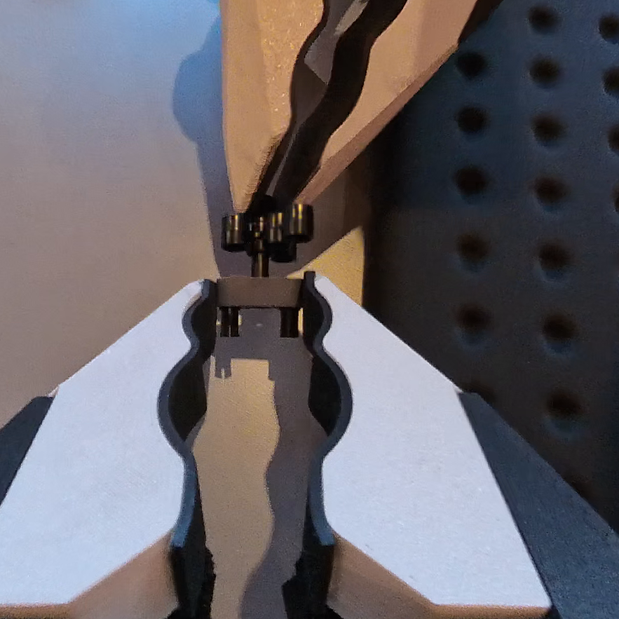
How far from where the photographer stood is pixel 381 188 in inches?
7.11

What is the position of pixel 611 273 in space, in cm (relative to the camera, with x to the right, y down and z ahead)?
(8.4, -0.9, 16.9)

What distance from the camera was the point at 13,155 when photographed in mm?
183

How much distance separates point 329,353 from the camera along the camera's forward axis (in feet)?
0.34

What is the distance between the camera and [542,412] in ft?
0.50

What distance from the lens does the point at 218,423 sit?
16.2 centimetres

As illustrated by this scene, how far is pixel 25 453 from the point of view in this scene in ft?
0.26

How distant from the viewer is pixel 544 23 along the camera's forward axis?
0.20 m

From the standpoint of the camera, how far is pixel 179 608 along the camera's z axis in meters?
0.07

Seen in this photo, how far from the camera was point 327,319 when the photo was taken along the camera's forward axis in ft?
0.38

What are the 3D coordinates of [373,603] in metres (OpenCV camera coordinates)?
(0.007, 0.036, 0.067)
